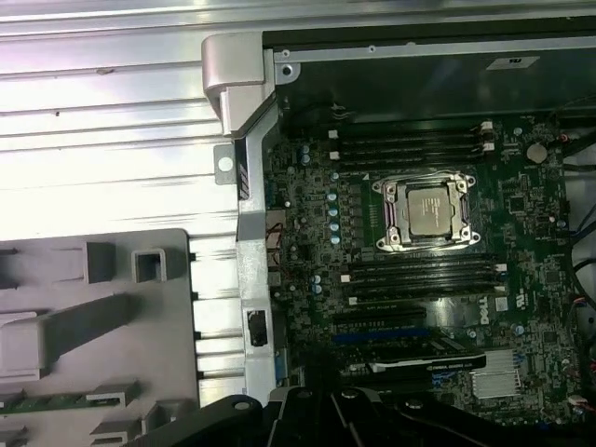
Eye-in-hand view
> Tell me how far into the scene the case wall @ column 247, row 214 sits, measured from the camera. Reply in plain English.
It's about 8.7 in away.
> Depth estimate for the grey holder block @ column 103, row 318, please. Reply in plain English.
Depth: 12.5 in.
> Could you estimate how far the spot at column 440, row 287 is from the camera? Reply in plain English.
Approximately 14.0 in.
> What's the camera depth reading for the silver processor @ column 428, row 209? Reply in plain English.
Maybe 13.9 in.
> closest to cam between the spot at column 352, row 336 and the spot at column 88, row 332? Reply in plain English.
The spot at column 88, row 332 is the nearer one.
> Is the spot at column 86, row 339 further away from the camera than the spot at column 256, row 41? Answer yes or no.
Yes.
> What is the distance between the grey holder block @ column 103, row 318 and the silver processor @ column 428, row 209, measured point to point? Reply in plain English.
Looks like 12.2 in.
